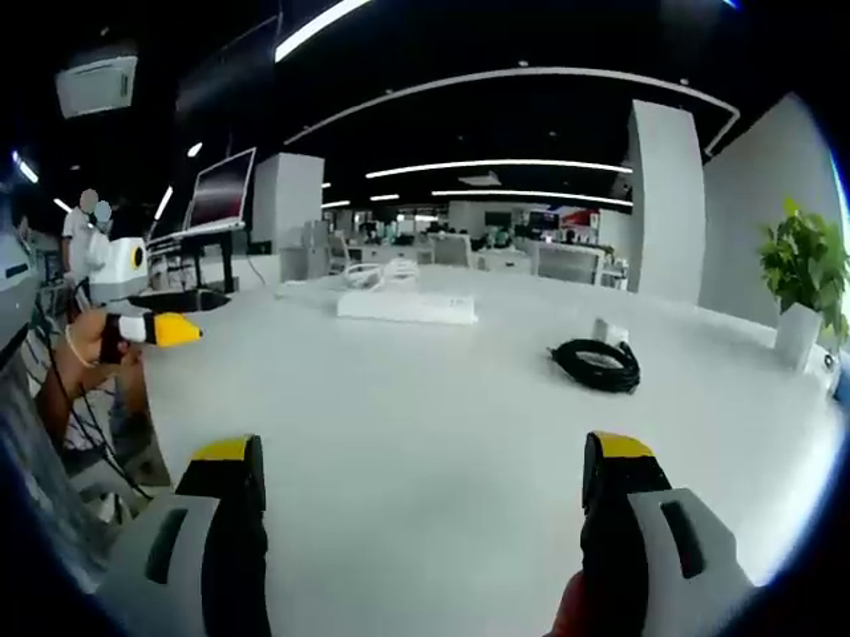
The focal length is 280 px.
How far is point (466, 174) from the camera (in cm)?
513.2
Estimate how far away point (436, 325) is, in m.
0.403
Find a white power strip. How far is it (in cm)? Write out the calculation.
Position in the image: (359, 304)
Opposite edges: (339, 301), (474, 312)
Apparent span = sqrt((474 - 339)**2 + (312 - 301)**2) = 135 px
Actual span ~ 20.8 cm
Distance from the camera = focal length * actual span / apparent span = 280 * 20.8 / 135 = 43.1 cm
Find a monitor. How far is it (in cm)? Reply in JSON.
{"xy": [222, 182], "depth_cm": 67.2}
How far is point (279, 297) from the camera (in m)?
0.559
